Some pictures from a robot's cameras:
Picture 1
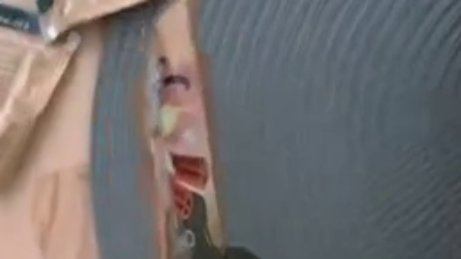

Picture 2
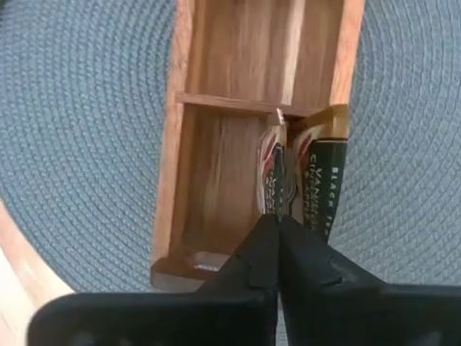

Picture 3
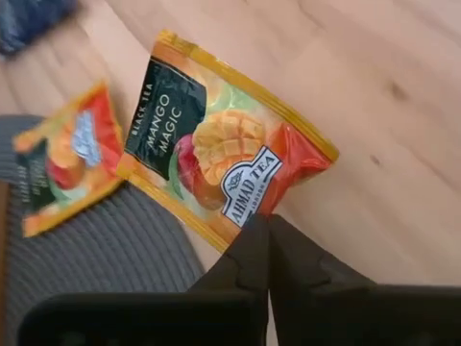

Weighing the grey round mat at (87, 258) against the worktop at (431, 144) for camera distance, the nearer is the worktop.
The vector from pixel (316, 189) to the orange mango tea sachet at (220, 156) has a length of 4.3 centimetres.
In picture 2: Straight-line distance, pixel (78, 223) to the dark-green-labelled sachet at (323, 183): 16.6 centimetres.
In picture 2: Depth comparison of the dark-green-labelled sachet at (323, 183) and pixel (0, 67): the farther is pixel (0, 67).
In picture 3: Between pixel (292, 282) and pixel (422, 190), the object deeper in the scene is pixel (422, 190).
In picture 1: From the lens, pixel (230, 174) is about 21.3 centimetres away.
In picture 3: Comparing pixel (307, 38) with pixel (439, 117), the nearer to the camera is pixel (439, 117).
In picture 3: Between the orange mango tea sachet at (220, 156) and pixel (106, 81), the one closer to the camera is the orange mango tea sachet at (220, 156).
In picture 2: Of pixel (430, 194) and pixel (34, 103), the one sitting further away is pixel (34, 103).
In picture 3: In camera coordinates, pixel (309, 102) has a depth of 13.6 centimetres.
